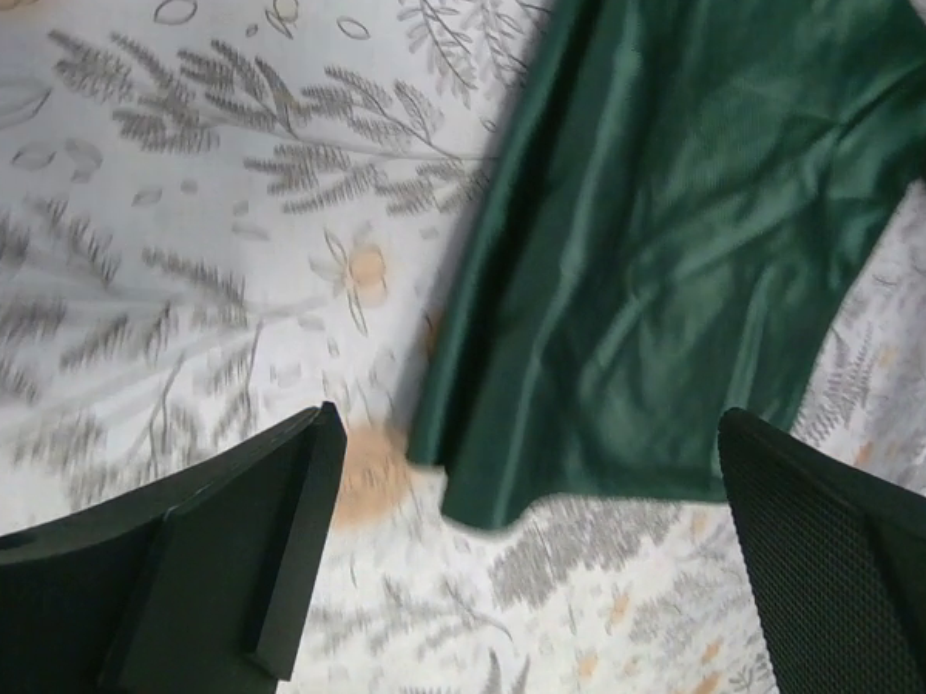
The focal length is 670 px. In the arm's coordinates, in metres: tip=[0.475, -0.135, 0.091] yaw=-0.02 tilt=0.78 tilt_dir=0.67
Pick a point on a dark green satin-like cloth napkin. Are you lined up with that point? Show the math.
Dark green satin-like cloth napkin: pixel (743, 93)
Spot straight below the gripper: (388, 321)
Error right in the image ~ 0.146 m
Error up in the image ~ 0.061 m
Image right, in the arm's axes = (cos(yaw), sin(yaw)) = (cos(-0.02), sin(-0.02)) = (1.000, -0.020)
Image up, in the arm's axes = (-sin(yaw), cos(yaw)) = (0.020, 1.000)
Move = error right * image right + error up * image up = 0.146 * (1.000, -0.020) + 0.061 * (0.020, 1.000) = (0.147, 0.058) m
Target = tip + move = (0.475, -0.135) + (0.147, 0.058) = (0.622, -0.077) m
Length of the move = sqrt(0.147**2 + 0.058**2) = 0.158 m
Lined up (within 0.02 m)? 0.158 >= 0.02, so no
